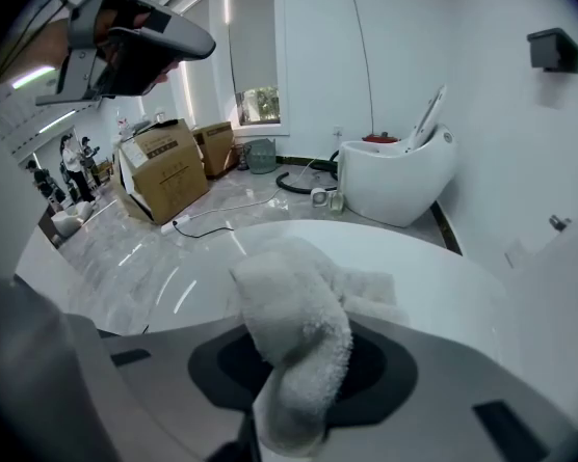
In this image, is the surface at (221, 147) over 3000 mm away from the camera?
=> no
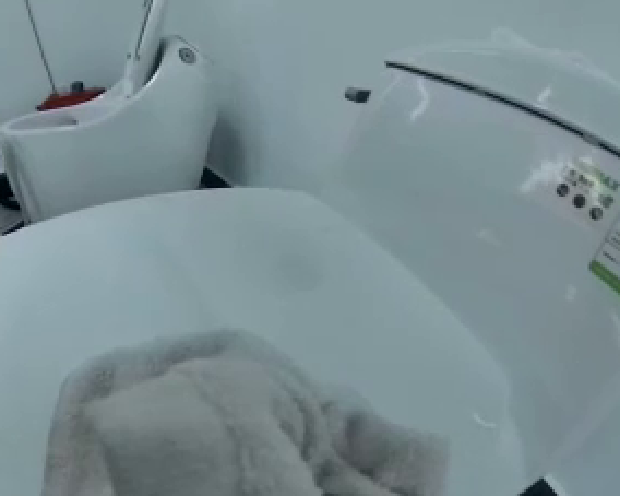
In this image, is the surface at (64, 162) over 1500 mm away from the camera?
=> no
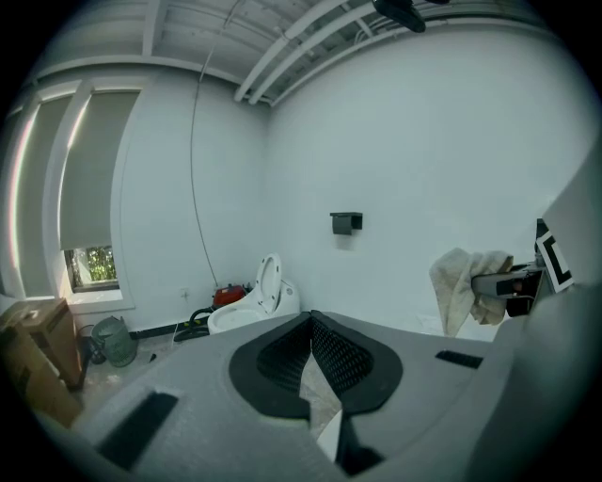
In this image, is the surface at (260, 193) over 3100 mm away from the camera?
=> no
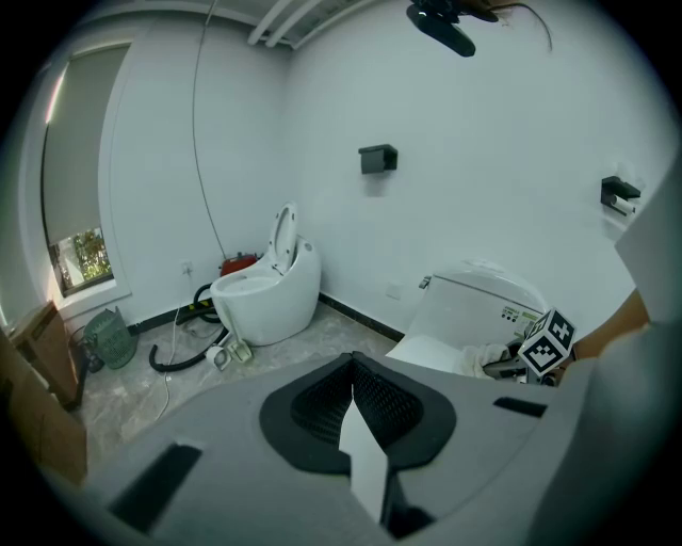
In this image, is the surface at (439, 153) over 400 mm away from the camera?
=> yes
